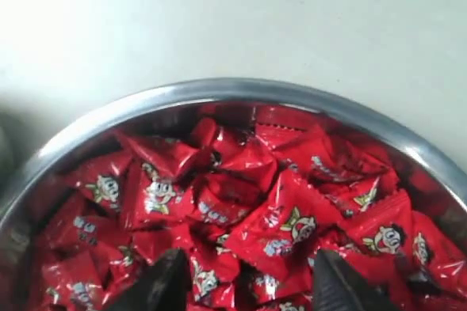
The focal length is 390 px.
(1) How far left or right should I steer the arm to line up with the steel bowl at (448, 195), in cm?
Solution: 6.6 cm right
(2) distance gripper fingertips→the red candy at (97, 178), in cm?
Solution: 8.1 cm
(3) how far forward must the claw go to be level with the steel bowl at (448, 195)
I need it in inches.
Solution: 0.7 in
